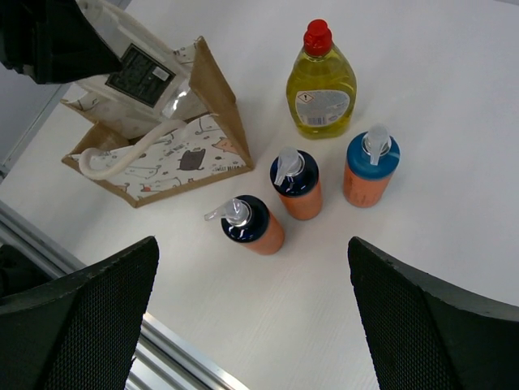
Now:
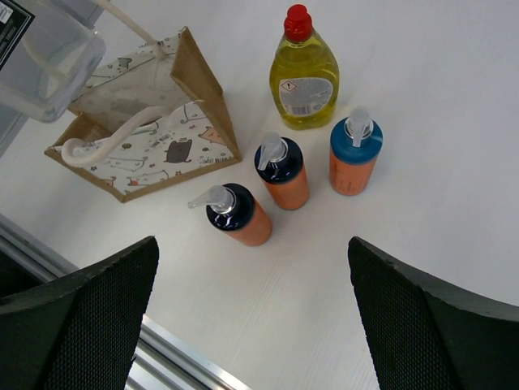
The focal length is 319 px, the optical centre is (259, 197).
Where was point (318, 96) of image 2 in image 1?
[334, 107]
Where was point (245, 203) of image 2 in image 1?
[260, 216]
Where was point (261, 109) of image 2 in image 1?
[275, 117]
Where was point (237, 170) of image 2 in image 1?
[249, 179]
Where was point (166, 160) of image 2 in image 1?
[179, 168]
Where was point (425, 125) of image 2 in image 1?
[441, 137]
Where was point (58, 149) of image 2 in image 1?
[75, 158]
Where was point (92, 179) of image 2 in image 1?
[105, 185]
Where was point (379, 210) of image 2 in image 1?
[393, 223]
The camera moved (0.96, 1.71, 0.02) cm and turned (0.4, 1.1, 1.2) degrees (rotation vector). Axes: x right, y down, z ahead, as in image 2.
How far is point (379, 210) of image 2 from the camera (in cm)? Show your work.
In image 1: (393, 223)
Lens distortion: small
Corrected for the turn = (393, 223) rotated by (-0.4, -1.1, -1.2) degrees = (386, 222)
Disparity in y = 222 − 210 = 12 px
Pixels from centre = 222 − 197 = 25 px
Depth = (focal length × move down − pixels from centre × move ahead) ÷ disparity = (319 × 1.71 − 25 × 0.02) ÷ 12 = (545.49 − 0.5) ÷ 12 = 544.99 ÷ 12 = 45.4 cm
